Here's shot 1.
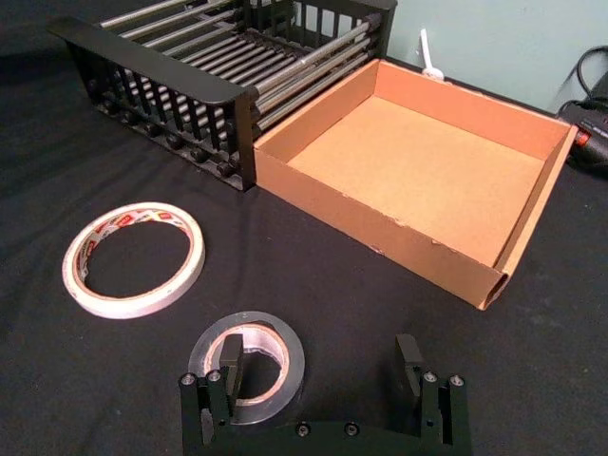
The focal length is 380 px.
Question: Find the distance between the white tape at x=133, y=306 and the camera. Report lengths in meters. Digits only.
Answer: 0.228

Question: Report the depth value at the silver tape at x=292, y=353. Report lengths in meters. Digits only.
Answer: 0.204

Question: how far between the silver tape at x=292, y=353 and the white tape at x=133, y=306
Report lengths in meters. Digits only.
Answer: 0.103

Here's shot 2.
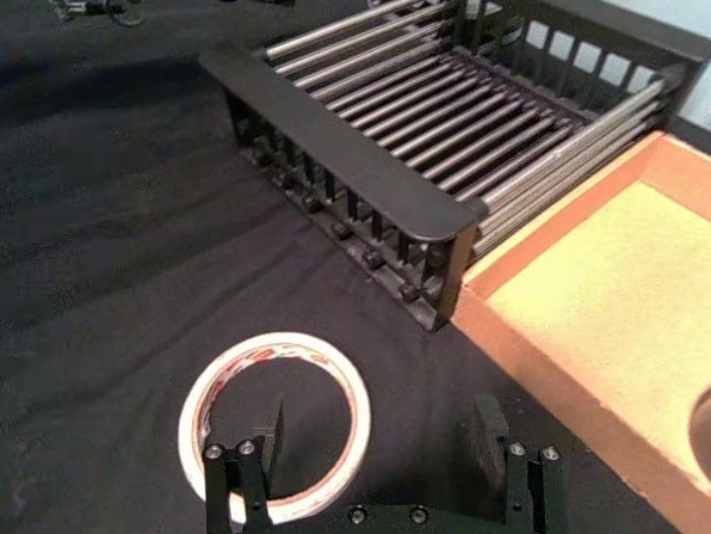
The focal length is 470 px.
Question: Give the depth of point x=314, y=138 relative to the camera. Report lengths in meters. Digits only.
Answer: 0.241

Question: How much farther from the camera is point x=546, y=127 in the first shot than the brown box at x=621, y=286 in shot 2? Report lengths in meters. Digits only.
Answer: 0.052

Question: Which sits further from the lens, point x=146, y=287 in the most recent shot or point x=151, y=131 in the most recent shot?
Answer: point x=151, y=131 in the most recent shot

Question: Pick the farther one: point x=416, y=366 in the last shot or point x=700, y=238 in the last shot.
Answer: point x=700, y=238 in the last shot

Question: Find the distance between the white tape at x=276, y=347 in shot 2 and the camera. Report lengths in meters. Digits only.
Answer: 0.256

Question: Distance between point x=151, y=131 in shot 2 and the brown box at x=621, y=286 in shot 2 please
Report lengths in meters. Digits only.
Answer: 0.377

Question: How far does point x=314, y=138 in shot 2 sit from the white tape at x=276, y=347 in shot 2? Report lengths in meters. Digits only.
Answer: 0.112

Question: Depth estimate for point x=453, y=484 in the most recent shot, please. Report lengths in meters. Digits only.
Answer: 0.216

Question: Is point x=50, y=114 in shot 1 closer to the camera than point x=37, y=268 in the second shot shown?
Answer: no

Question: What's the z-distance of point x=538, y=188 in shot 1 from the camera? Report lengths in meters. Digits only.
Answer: 0.294

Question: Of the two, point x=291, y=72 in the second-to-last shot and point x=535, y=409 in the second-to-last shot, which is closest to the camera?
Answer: point x=535, y=409 in the second-to-last shot

